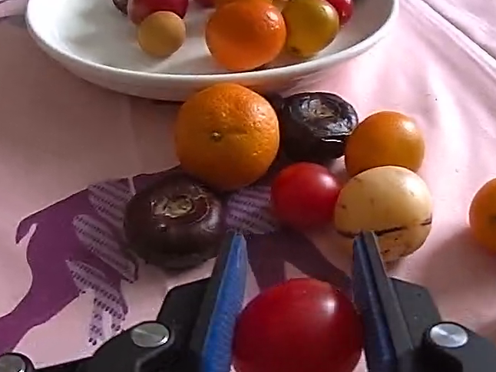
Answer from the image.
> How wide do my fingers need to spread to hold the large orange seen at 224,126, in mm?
46
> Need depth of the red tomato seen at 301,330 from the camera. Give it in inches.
3.9
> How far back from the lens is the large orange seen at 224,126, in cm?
19.4
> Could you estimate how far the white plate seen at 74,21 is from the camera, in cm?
30.2
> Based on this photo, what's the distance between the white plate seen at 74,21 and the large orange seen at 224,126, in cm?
18.3
